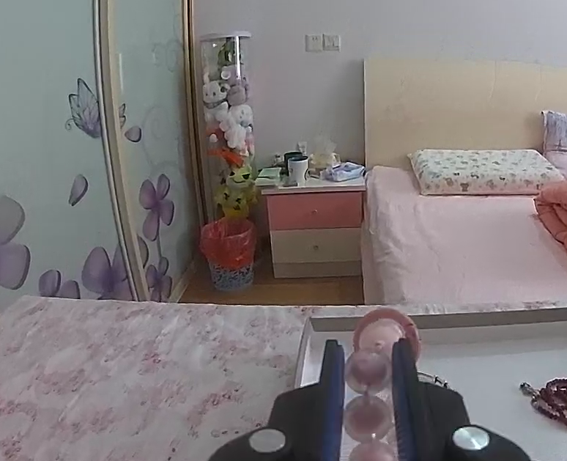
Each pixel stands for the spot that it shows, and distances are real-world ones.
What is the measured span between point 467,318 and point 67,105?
1.276 metres

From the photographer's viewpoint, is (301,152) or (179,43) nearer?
(179,43)

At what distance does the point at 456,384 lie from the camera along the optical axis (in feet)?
1.100

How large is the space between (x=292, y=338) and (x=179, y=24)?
2.000 meters

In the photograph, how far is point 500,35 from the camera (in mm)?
1922

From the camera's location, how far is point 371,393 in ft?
0.405

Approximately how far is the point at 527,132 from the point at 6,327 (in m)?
2.262

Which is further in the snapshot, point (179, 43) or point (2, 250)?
point (179, 43)

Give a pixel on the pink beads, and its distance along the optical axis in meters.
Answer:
(370, 425), 0.121 meters

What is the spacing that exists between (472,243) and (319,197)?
812 millimetres

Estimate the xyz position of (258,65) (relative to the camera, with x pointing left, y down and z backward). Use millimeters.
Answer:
(148, -820, -2153)

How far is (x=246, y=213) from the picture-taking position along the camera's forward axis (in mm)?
2181

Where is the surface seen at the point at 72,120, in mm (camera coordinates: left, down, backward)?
(667, -336, -1266)

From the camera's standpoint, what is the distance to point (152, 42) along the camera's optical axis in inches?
68.81

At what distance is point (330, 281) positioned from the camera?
6.770ft

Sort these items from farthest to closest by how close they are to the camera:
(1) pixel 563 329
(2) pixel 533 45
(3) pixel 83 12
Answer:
(2) pixel 533 45, (3) pixel 83 12, (1) pixel 563 329

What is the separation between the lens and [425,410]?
0.083 meters

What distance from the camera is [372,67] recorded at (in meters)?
2.030
